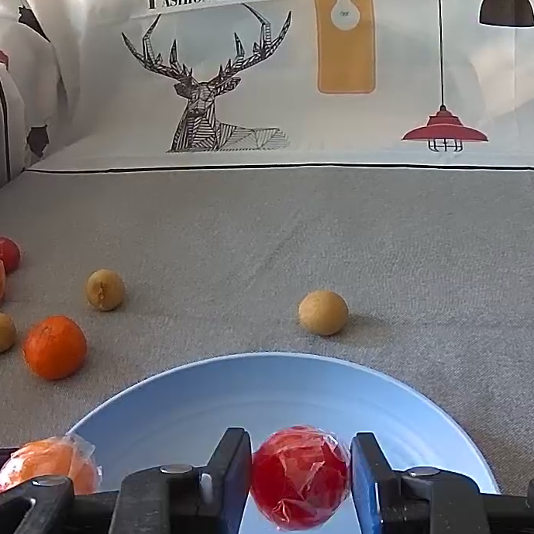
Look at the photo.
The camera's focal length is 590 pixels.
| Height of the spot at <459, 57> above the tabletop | 0.064 meters |
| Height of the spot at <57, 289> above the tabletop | 0.000 meters |
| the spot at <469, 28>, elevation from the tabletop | 0.093 meters |
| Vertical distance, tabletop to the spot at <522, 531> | 0.142 meters |
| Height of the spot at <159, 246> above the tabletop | 0.000 meters |
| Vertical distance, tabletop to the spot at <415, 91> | 0.030 meters |
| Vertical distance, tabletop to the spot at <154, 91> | 0.042 meters |
